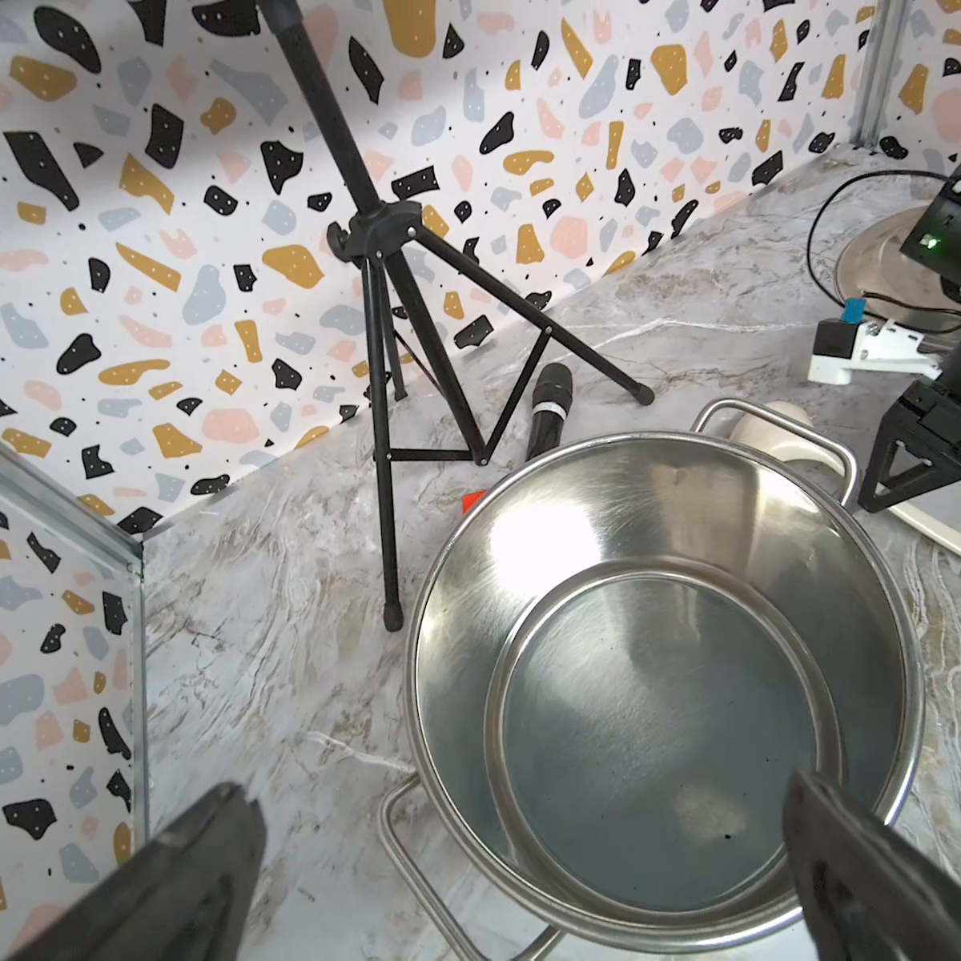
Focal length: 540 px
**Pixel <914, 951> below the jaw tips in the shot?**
Yes

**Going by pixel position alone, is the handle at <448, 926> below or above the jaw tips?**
Below

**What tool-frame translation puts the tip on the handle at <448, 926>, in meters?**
Left: 0.032 m, down: 0.169 m and forward: 0.067 m

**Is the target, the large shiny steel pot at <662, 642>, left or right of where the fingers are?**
Right

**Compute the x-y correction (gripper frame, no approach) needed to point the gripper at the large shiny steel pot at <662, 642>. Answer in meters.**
Right: 0.117 m and down: 0.215 m

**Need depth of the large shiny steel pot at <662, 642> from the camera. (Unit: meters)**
0.450 m

